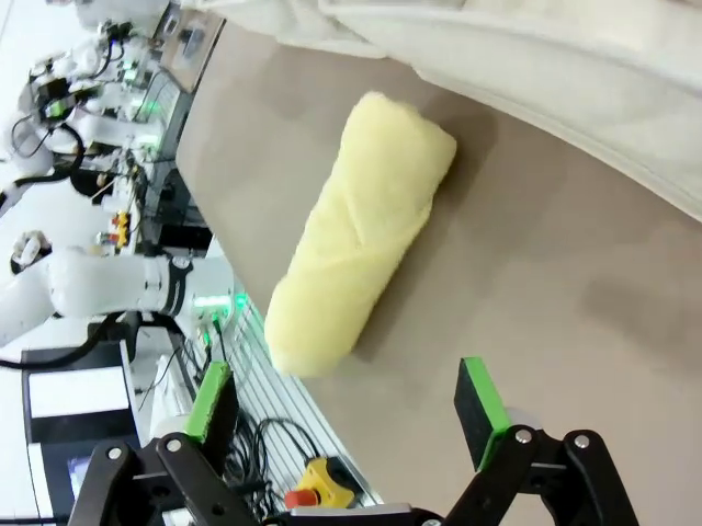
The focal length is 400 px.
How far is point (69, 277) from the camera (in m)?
0.570
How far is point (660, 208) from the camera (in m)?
0.174
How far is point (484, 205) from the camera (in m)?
0.264
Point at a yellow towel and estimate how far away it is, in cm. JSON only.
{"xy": [371, 208], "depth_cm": 26.1}
